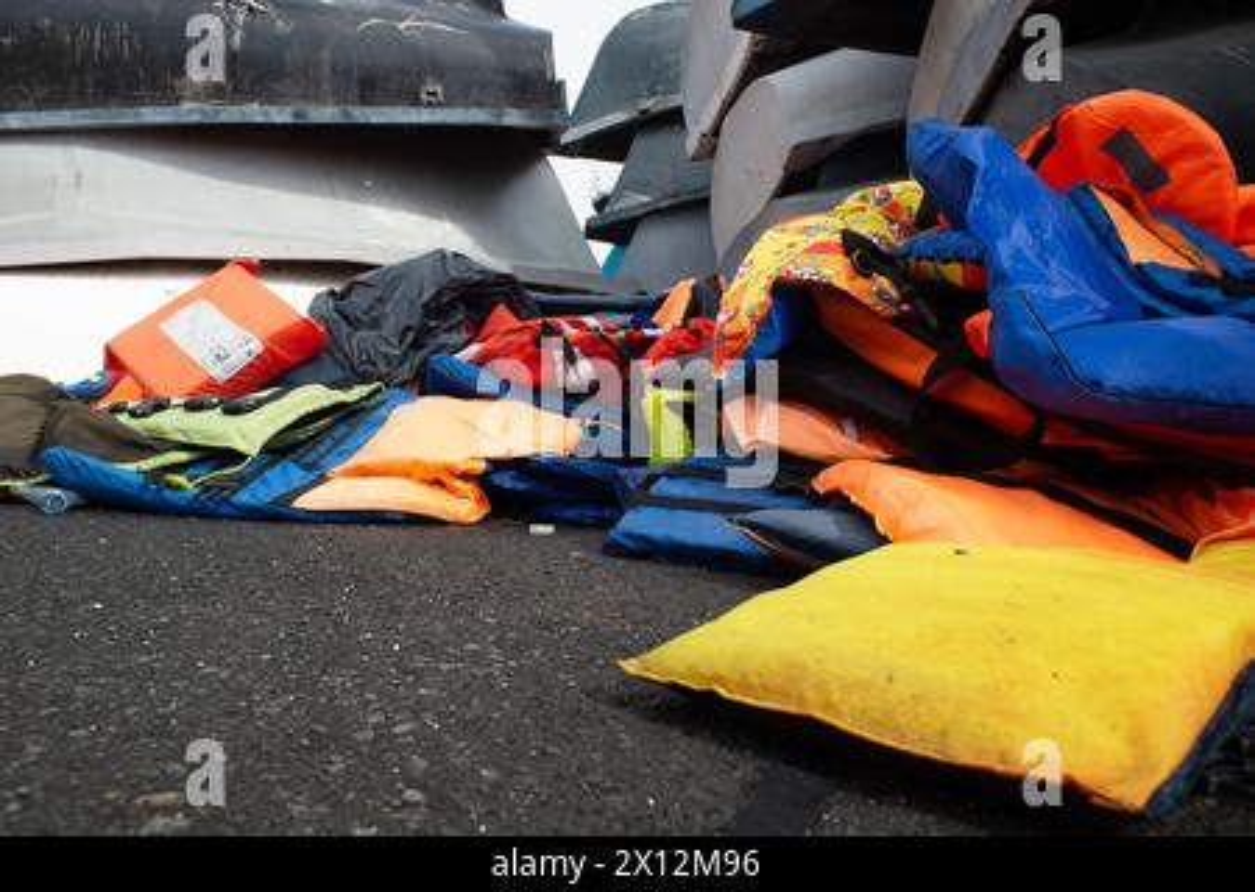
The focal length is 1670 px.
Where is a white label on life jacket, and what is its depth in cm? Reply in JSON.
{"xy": [213, 341], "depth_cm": 281.8}
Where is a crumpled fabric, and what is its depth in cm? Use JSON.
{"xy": [414, 313], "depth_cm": 288.3}
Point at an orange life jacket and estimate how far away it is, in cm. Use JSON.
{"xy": [1144, 157], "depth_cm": 192.0}
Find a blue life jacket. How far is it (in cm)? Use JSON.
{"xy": [238, 486], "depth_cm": 218.8}
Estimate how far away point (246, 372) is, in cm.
279.4
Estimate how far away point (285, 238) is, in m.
3.576
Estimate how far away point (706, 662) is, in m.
1.408
